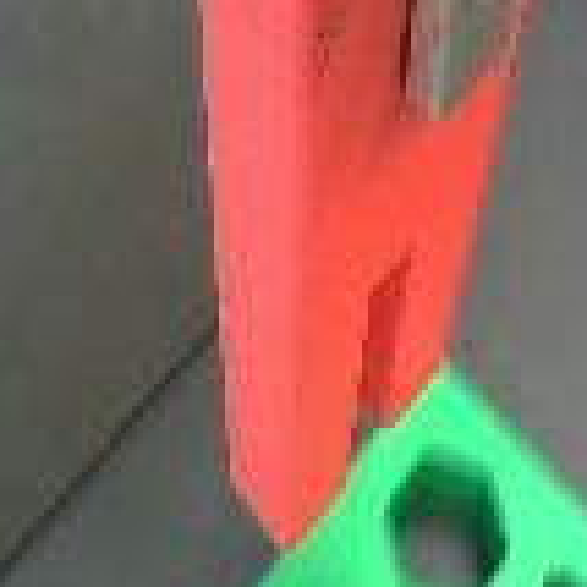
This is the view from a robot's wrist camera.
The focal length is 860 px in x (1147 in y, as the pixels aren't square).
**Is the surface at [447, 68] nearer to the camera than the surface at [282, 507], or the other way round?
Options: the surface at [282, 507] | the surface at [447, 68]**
the surface at [447, 68]

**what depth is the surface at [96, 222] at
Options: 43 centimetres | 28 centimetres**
43 centimetres

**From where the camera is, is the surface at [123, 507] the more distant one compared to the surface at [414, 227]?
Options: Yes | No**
Yes

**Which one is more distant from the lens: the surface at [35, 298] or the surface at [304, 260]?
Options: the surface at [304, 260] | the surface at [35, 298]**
the surface at [35, 298]

